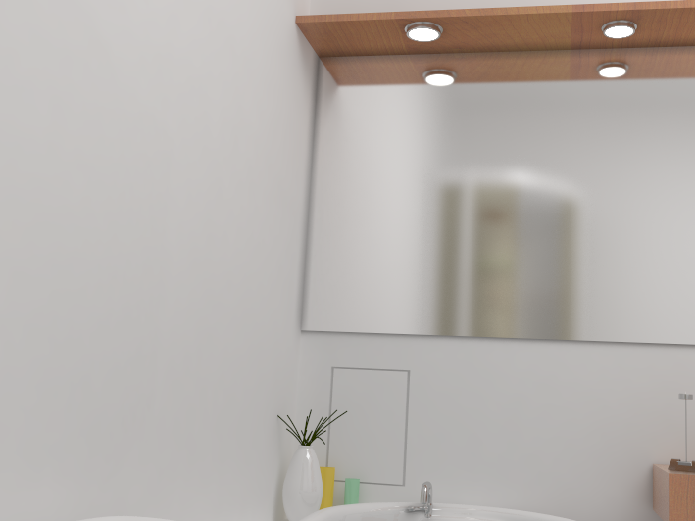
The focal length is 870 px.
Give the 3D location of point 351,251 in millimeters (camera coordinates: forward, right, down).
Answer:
(2678, 13, -29)

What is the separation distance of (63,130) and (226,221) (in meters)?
0.71

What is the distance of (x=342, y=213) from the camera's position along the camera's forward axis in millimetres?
2705

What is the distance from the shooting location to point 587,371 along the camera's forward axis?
2464 millimetres

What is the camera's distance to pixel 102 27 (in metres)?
1.50

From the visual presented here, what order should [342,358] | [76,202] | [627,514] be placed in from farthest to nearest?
[342,358] > [627,514] > [76,202]

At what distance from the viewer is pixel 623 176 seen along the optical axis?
99.3 inches

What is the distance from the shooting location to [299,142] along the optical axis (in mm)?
2622

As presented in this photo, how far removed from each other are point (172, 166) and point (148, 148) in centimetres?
11

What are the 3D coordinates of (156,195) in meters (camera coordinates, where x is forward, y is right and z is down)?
(1.71, -0.37, -0.13)

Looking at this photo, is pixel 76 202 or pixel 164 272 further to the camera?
pixel 164 272

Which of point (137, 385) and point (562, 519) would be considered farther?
point (562, 519)

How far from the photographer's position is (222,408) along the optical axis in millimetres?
2065

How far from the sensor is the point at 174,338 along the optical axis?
5.93 feet

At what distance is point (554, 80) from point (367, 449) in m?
1.24

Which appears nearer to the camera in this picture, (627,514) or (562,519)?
(562,519)

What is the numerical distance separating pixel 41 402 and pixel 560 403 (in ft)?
5.12

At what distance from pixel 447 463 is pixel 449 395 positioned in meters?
0.20

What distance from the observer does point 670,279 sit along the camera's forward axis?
244cm

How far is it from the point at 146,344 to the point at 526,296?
1.24 meters

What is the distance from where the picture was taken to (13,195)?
127 cm

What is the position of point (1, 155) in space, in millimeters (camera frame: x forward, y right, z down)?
(1244, -487, -149)

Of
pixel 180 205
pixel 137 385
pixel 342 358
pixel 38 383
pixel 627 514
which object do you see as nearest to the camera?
pixel 38 383
